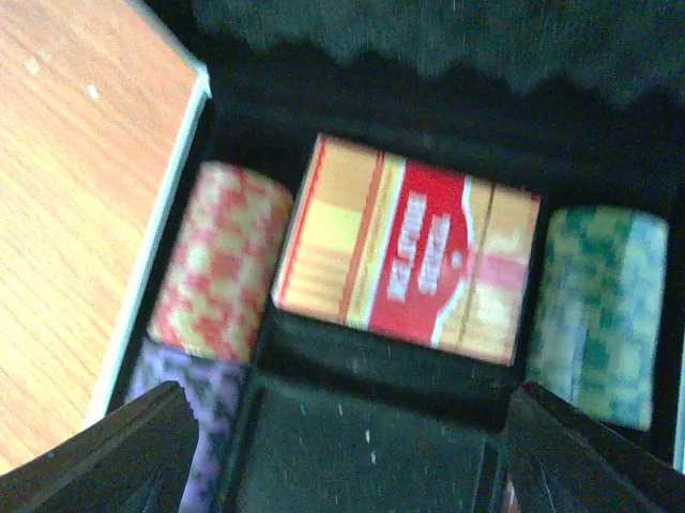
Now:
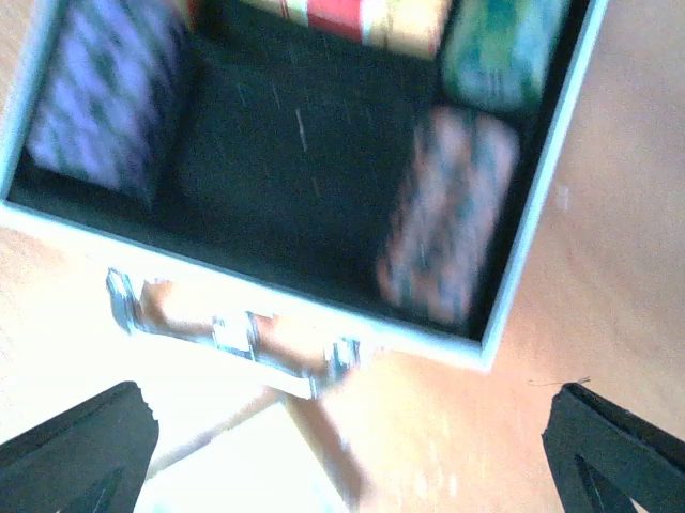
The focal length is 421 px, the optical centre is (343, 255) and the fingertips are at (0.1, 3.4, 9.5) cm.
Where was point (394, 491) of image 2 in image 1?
out of view
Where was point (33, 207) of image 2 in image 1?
out of view
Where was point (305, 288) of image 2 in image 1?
out of view
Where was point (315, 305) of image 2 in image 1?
out of view
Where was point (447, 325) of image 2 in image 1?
out of view
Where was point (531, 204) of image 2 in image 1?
out of view
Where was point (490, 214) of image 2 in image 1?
out of view
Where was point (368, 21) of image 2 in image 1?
[436, 338]
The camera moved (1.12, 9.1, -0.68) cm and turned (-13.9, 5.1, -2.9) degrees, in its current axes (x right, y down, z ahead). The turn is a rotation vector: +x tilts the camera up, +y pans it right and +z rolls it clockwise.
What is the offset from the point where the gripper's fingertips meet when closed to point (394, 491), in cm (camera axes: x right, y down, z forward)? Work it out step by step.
Match in image 1: out of view, so can't triangulate
Estimated depth ≈ 19.6 cm
Right of the camera = (x - centre x) * depth / focal length = (394 - 343) * 19.6 / 421 = 2.4 cm
Down from the camera = (y - centre y) * depth / focal length = (491 - 255) * 19.6 / 421 = 11.0 cm
From the fingertips = (right, down, depth) - fingertips = (2.4, 11.0, 19.6) - (0.1, 3.4, 9.5) = (2.3, 7.6, 10.1) cm
Between the fingers? no
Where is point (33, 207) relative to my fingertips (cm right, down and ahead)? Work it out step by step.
Match in image 1: out of view, so can't triangulate
Estimated depth ≈ 15.8 cm
Right of the camera ≈ -11.8 cm
Down from the camera ≈ -1.8 cm
From the fingertips = (right, down, depth) - fingertips = (-11.8, -1.8, 15.8) - (0.1, 3.4, 9.5) = (-11.9, -5.2, 6.3) cm
Between the fingers? no
